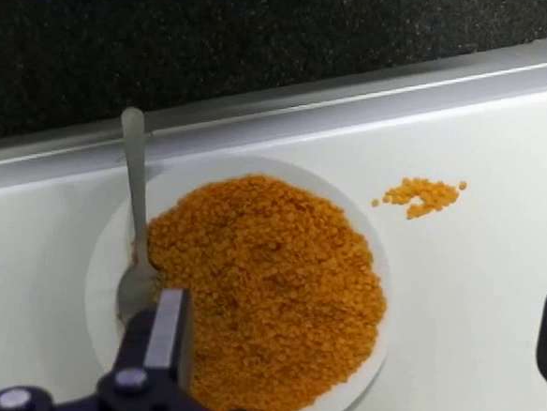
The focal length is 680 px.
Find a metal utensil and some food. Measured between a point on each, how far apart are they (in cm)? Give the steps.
Metal utensil: at (136, 288), depth ≈ 40.9 cm
Food: at (257, 243), depth ≈ 39.3 cm
Difference in the image plane ≈ 7.8 cm
Depth difference = 40.9 − 39.3 = 1.6 cm
Distance = √(difference in the image plane² + depth difference²) = √(7.8² + 1.6²) = 8.0 cm
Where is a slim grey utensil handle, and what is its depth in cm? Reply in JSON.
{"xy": [131, 116], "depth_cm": 35.1}
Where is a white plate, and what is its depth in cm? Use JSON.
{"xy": [185, 175], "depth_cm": 39.9}
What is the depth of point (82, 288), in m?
0.42
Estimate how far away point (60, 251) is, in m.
0.41
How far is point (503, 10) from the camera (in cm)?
122.2
